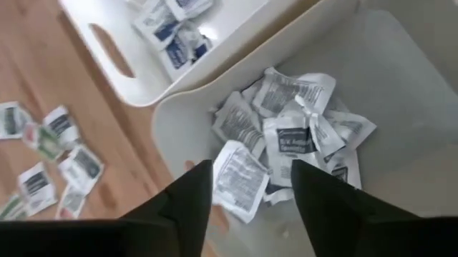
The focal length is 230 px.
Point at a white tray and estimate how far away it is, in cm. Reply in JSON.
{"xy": [250, 16], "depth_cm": 13.1}
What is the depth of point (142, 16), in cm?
23.6
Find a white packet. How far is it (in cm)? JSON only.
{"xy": [240, 177], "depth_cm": 18.0}
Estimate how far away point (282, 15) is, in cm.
14.7
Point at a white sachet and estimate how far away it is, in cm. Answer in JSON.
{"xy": [312, 86], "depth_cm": 17.4}
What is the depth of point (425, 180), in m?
0.17
